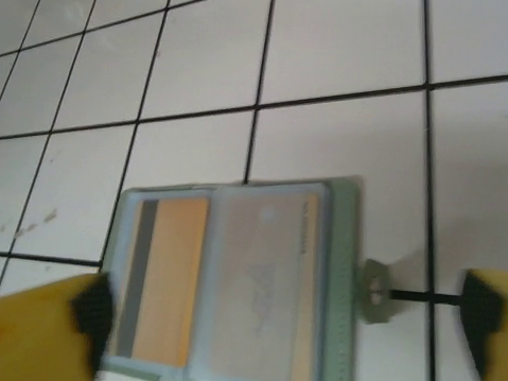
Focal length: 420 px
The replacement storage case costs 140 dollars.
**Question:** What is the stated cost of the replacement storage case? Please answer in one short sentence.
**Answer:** The replacement storage case costs 140 dollars.

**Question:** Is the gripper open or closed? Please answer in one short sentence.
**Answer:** The gripper is open.

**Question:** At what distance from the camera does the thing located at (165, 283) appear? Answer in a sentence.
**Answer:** The depth at the thing located at (165, 283) is 22.7 cm.

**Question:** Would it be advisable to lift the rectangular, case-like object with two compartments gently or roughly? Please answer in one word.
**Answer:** Gently

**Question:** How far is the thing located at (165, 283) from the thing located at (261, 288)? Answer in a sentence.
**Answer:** The distance from the thing located at (165, 283) to the thing located at (261, 288) is 5.9 cm.

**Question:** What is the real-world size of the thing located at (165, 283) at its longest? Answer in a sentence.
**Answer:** The length of the thing located at (165, 283) is about 8.6 cm.

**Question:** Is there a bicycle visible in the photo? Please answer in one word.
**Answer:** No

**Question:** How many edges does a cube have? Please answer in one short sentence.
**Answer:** A cube has twelve edges.

